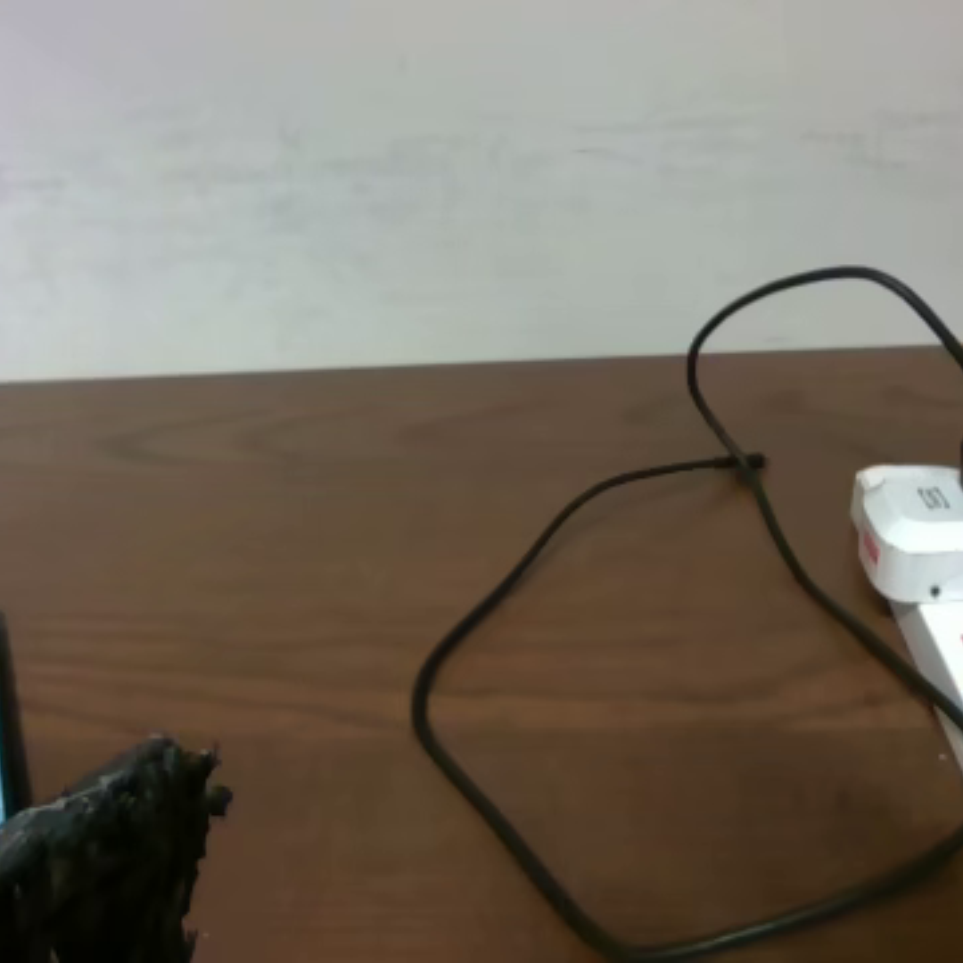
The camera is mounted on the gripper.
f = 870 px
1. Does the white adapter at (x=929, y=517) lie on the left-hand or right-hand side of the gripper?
right
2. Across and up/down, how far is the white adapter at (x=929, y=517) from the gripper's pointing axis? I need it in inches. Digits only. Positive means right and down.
4.9, 3.1
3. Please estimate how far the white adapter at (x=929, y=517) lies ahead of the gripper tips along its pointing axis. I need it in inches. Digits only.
8.7
